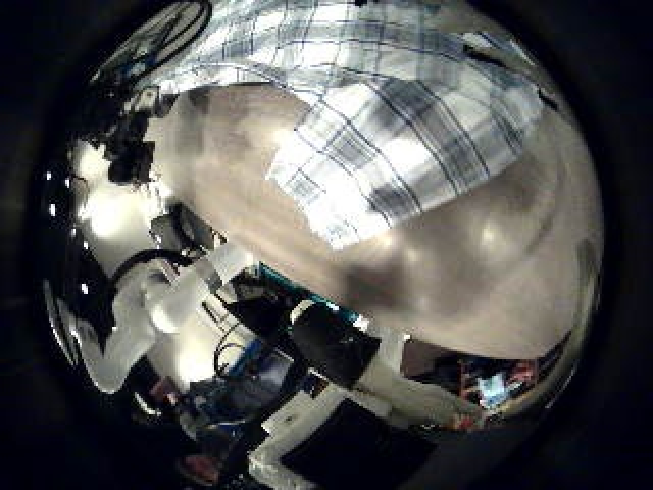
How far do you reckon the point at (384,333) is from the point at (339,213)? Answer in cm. I'd say 28 cm.
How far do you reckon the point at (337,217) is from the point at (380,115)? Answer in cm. I'd say 9 cm.
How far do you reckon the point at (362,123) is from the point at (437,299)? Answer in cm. I'd say 20 cm.
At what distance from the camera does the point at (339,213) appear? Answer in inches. Somewhere near 6 in.
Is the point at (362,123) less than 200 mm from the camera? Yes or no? Yes.
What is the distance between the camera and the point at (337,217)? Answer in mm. I'd say 146 mm.
